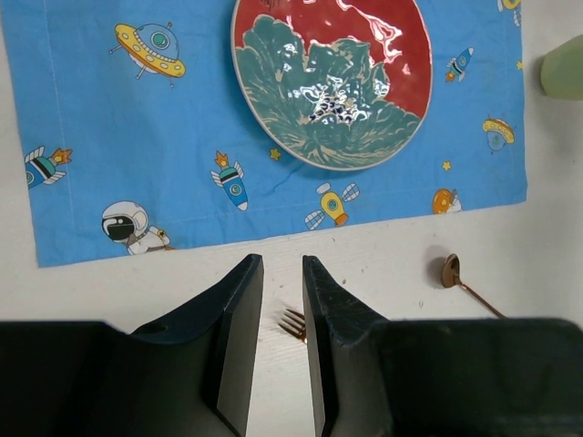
Query: I'd like the distance from the camera to the copper fork at (x=293, y=322).
Options: 75.1 cm | 35.8 cm
Result: 35.8 cm
Query: Need depth of pixel (x=132, y=297) from the camera.
Options: 30.4 cm | 46.3 cm
Result: 30.4 cm
Query: Is pixel (x=311, y=294) set back farther from the camera than pixel (x=71, y=77)?
Options: Yes | No
Result: No
